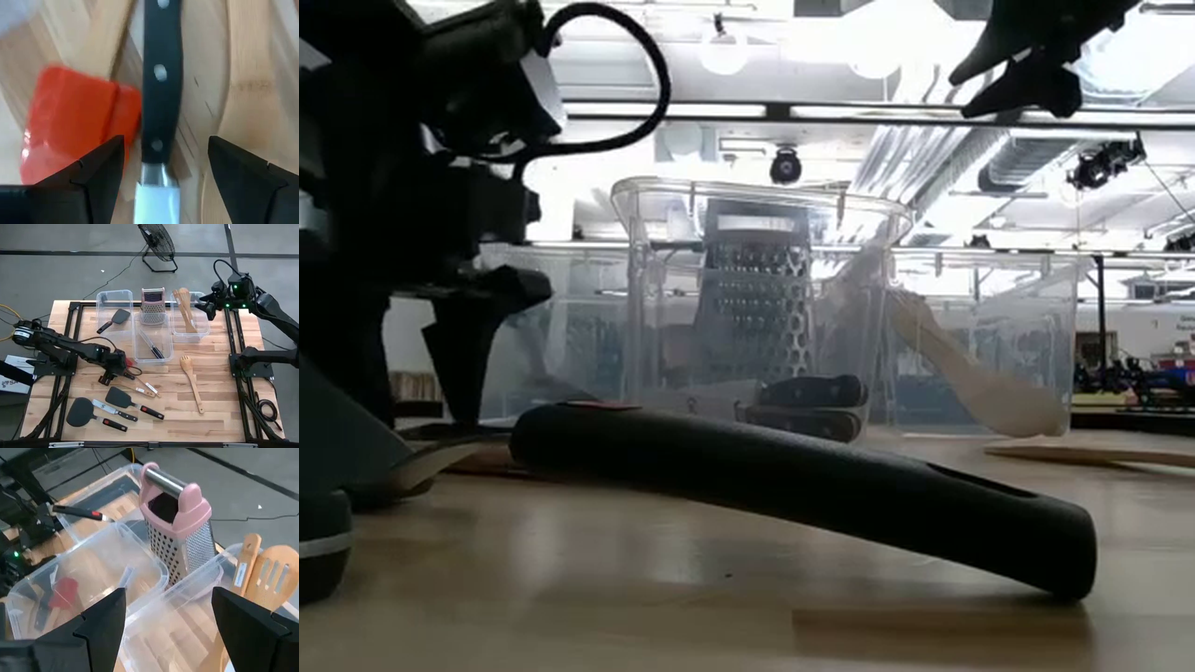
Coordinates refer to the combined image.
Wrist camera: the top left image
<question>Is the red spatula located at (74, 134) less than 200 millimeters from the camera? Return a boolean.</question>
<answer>true</answer>
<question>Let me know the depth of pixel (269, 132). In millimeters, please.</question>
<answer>approx. 113 millimeters</answer>
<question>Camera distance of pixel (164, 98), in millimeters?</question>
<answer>approx. 113 millimeters</answer>
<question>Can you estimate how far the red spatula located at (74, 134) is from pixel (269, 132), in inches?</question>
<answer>approx. 4.3 inches</answer>
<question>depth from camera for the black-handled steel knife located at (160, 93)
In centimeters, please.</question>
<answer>approx. 11.3 centimeters</answer>
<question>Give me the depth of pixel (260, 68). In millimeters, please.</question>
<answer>approx. 113 millimeters</answer>
